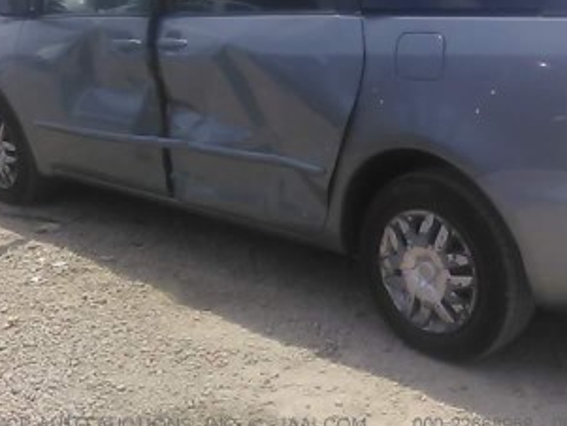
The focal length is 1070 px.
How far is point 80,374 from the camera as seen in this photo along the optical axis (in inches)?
158

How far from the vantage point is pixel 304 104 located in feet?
13.2

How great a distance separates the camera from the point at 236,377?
3.89 m

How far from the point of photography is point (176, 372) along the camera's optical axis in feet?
13.0

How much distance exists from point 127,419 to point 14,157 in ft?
8.41

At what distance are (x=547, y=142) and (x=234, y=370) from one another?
1436 millimetres

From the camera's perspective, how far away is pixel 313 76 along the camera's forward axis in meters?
3.97

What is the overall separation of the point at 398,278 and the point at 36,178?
2579 millimetres

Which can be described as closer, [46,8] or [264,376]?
[264,376]

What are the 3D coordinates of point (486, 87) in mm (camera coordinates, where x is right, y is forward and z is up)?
(650, 3395, 402)

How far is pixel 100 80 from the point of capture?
5.05 m

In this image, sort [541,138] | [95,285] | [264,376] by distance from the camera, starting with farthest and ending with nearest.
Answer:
[95,285]
[264,376]
[541,138]

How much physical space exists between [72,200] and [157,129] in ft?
4.83

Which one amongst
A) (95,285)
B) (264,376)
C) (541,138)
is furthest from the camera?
(95,285)

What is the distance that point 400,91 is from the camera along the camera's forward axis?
3658mm

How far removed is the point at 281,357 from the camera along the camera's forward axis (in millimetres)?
4038

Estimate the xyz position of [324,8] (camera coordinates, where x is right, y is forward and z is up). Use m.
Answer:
(0.15, 3.99, 0.76)

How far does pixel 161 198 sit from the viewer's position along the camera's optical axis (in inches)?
194

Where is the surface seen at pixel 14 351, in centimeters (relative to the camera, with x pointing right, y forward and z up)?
(-102, 425, -53)

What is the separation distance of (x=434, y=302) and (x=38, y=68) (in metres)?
2.59

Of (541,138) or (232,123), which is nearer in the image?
(541,138)

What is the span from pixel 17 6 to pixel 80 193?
1.16 meters

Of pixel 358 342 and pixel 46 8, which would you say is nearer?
pixel 358 342
